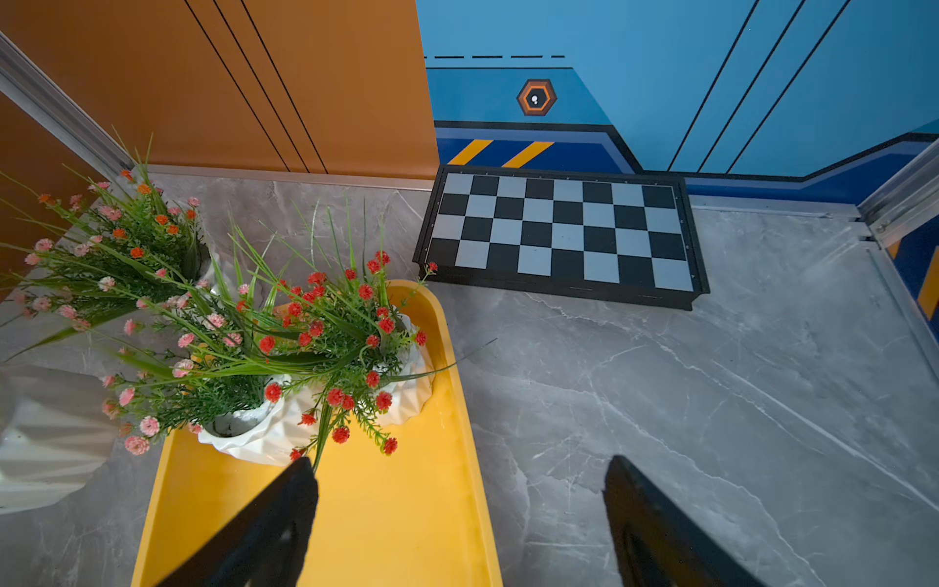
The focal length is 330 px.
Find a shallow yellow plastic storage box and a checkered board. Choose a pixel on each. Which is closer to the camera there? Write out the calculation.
Shallow yellow plastic storage box: pixel (402, 529), depth ≈ 28.4 cm
Checkered board: pixel (582, 235), depth ≈ 38.4 cm
Comparison: 28.4 < 38.4
Answer: shallow yellow plastic storage box
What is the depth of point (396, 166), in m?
0.53
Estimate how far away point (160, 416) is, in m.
0.21
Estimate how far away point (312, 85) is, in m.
0.44
